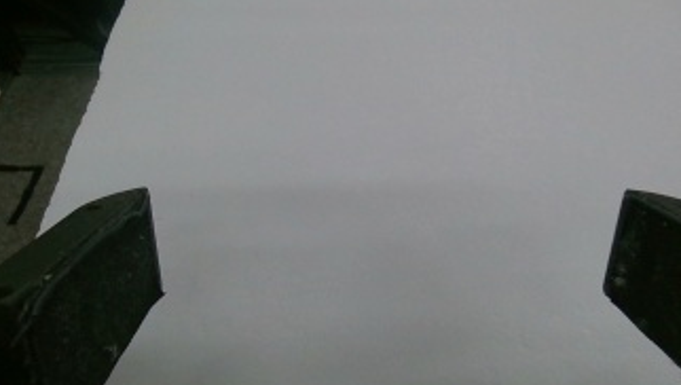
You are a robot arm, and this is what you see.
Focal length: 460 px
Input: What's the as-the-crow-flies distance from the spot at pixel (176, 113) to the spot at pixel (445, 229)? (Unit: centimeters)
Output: 12.5 cm
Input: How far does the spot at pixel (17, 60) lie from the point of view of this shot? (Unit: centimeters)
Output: 91.2 cm
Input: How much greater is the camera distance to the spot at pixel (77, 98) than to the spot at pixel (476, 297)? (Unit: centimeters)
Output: 72.1 cm
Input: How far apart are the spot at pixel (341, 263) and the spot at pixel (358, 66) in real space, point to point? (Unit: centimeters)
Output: 11.1 cm
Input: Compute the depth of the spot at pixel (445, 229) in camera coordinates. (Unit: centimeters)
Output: 17.1 cm
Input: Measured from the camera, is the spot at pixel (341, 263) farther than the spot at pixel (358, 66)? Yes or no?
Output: No
